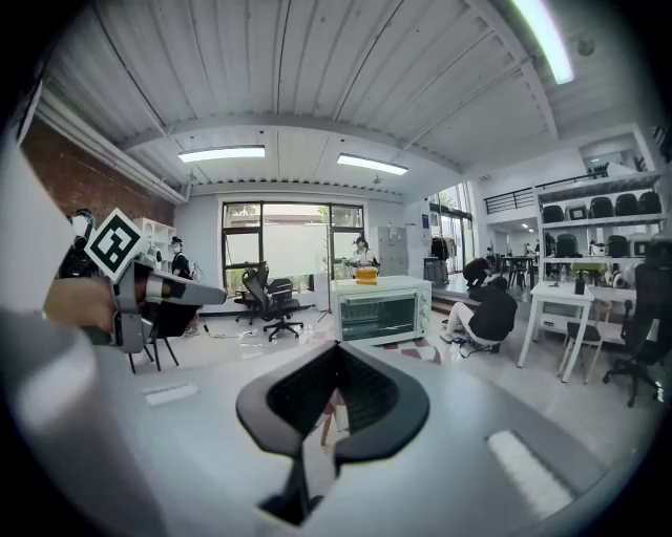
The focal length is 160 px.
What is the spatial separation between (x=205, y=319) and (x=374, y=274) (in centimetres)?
363.0

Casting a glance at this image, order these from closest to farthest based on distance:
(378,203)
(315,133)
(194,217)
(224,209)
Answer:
1. (315,133)
2. (194,217)
3. (224,209)
4. (378,203)

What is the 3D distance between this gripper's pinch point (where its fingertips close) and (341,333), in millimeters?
543

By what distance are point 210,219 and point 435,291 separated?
517.0 cm

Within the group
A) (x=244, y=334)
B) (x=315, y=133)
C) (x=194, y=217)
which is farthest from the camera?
(x=194, y=217)

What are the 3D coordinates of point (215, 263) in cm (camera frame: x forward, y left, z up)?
(280.3, 256.9, -3.5)

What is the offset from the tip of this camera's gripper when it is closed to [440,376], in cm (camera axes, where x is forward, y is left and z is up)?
(-5.2, -5.2, 0.2)

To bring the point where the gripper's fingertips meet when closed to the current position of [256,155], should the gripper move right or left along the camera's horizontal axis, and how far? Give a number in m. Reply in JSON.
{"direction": "left", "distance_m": 1.043}

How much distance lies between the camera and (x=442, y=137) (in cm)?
176.4

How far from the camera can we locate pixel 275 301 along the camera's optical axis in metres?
2.198

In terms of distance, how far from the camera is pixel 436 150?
82.60 inches

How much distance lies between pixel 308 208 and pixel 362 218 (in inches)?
55.45

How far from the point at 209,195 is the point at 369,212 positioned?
374.7cm

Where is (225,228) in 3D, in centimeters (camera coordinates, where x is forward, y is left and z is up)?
(304.8, 254.8, 75.9)

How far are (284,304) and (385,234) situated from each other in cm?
262.6

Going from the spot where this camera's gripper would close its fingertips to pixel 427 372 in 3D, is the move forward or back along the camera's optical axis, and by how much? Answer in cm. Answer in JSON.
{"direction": "back", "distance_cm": 4.7}

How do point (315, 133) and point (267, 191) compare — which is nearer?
point (315, 133)

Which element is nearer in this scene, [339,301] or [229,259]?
[339,301]

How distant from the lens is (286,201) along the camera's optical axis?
347.0 cm

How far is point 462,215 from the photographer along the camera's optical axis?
415.3 centimetres

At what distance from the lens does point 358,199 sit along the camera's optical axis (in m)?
3.856

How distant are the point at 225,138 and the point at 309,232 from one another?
8.095 ft

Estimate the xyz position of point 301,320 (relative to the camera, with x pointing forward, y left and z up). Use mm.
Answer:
(2801, 701, -1084)

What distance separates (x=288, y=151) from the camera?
2178 millimetres

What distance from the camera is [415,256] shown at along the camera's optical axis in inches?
152.06

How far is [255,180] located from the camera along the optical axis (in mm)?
2962

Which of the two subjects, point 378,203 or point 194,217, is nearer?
point 194,217
